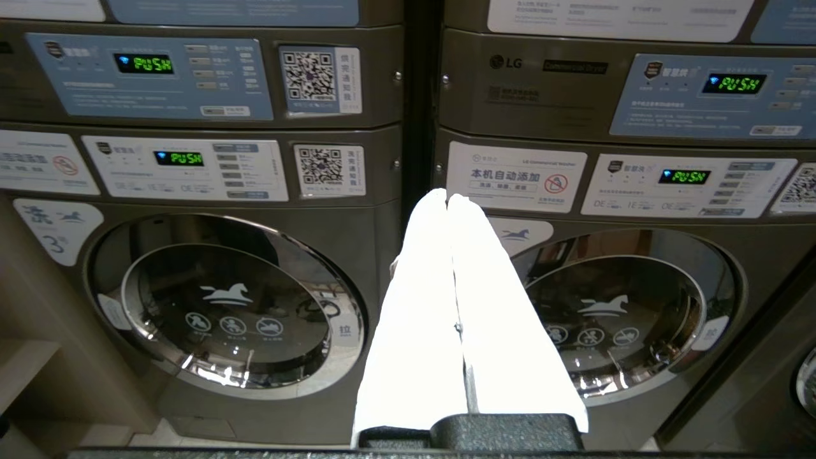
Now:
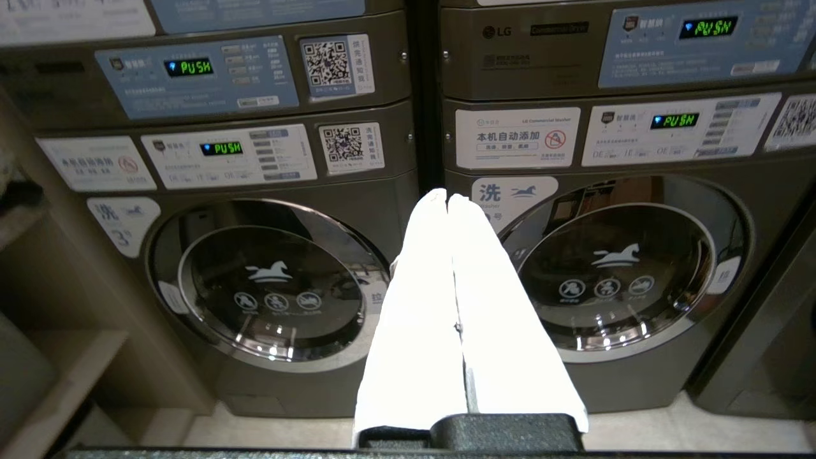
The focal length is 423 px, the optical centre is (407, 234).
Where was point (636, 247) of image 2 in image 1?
[625, 299]
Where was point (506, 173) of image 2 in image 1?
[499, 213]
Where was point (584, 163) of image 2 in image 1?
[583, 211]
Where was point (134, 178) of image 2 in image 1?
[72, 181]
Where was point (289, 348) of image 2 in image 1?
[245, 372]
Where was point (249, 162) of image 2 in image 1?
[211, 176]
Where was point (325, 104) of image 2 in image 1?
[303, 121]
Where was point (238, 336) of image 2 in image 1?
[188, 357]
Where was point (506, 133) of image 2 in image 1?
[503, 172]
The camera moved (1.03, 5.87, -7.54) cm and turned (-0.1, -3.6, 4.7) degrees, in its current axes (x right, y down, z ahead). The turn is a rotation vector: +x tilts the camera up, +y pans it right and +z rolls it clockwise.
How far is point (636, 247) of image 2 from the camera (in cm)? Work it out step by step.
Same point in image 1: (625, 299)
Lens distortion: small
Corrected for the turn = (625, 299) rotated by (0.1, 3.6, -4.7) degrees = (665, 281)
Shift in y = 281 - 247 = 34 px
Pixels from centre = 281 - 234 = 47 px
Depth = (focal length · move down - pixels from centre · move ahead) / shift = (423 · 5.87 - 47 · (-7.54)) / 34 = (2483.01 - (-354.38)) / 34 = 2837.39 / 34 = 83.5 cm
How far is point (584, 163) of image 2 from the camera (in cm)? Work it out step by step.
Same point in image 1: (583, 211)
Lens distortion: small
Corrected for the turn = (583, 211) rotated by (0.1, 3.6, -4.7) degrees = (612, 194)
Shift in y = 194 - 163 = 31 px
Pixels from centre = 194 - 234 = -40 px
Depth = (focal length · move down - pixels from centre · move ahead) / shift = (423 · 5.87 - (-40) · (-7.54)) / 31 = (2483.01 - 301.6) / 31 = 2181.41 / 31 = 70.4 cm
